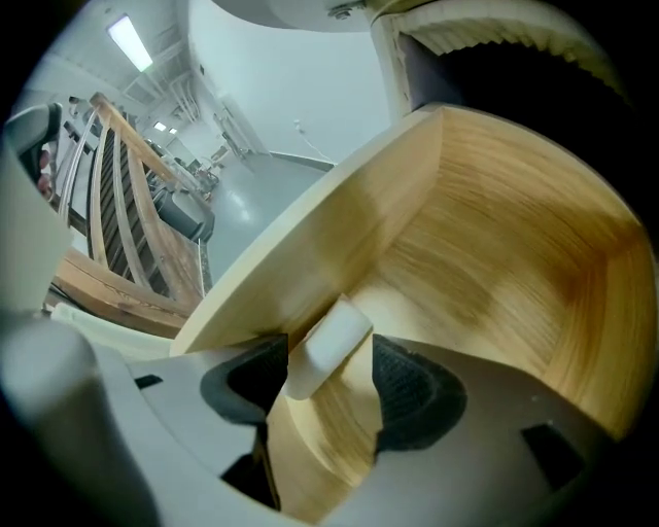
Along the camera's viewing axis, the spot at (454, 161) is 11.1 centimeters out.
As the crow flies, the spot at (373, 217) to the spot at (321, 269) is 4.9 centimeters.
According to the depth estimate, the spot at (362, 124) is 60.2 centimeters from the camera.
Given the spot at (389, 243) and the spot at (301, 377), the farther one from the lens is the spot at (389, 243).
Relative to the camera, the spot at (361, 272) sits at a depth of 14.2 centimeters.
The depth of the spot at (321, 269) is 9.5 centimeters.
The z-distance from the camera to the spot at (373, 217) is 10.1 centimeters.
